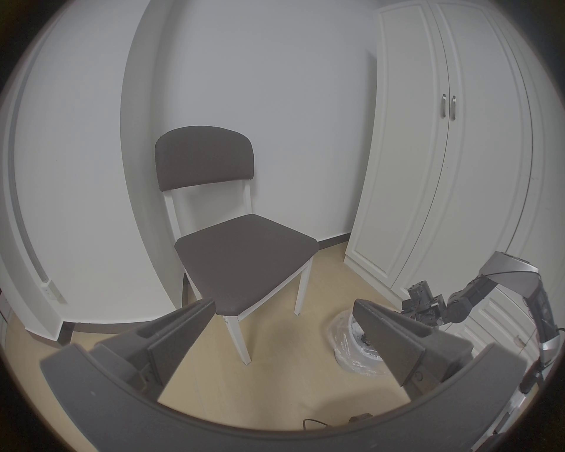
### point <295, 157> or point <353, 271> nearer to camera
point <295, 157>

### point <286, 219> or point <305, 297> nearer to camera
point <305, 297>

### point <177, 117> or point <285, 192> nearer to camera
point <177, 117>

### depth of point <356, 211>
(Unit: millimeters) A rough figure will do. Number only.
1267

